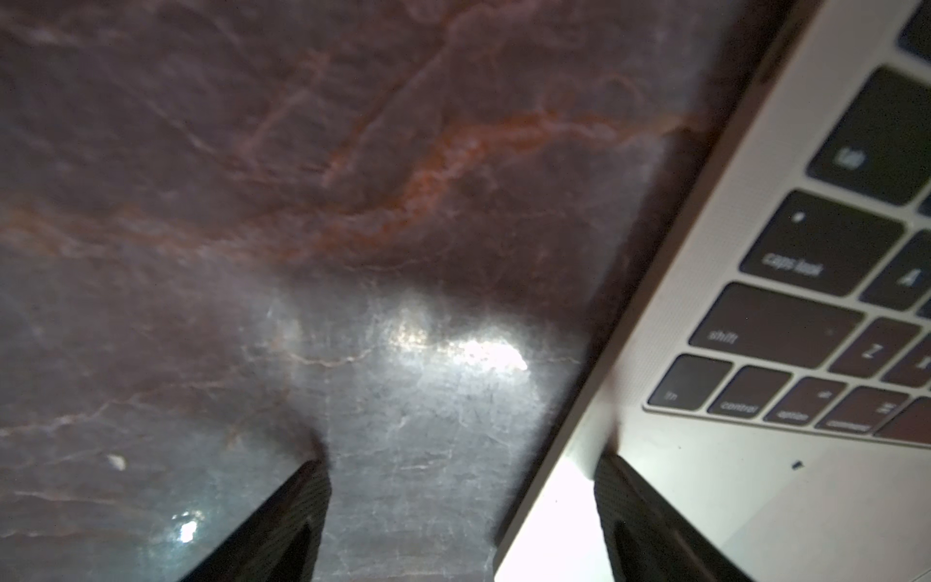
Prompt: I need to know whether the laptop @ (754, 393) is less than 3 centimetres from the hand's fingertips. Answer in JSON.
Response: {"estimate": false}

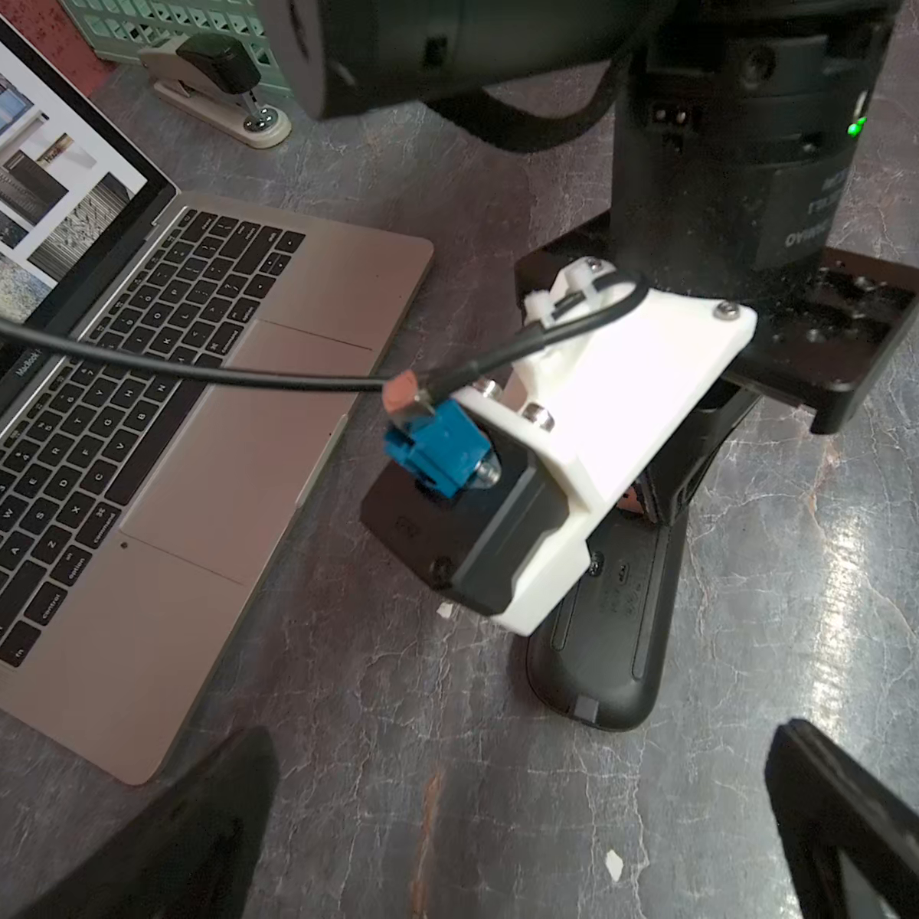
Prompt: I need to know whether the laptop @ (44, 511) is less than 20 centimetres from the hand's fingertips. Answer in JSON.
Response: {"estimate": false}

